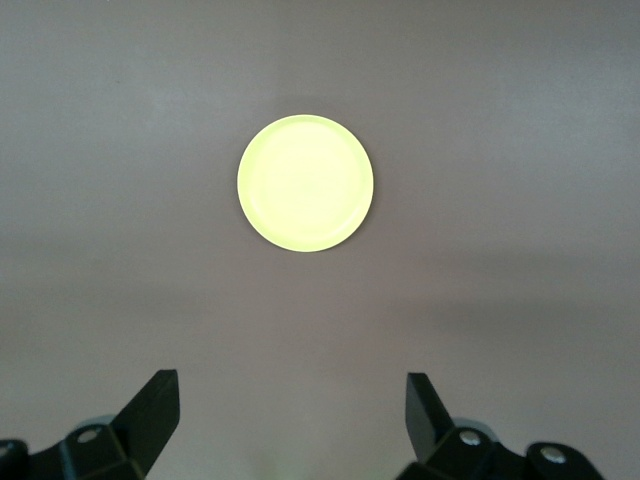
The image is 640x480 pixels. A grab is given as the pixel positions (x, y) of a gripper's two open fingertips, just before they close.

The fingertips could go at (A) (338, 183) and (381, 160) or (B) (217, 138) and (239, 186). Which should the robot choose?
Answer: A

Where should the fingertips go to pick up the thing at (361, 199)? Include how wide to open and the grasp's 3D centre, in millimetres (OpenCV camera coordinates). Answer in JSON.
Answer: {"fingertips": [[293, 106], [313, 156]], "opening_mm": 71, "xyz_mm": [-26, -150, 527]}

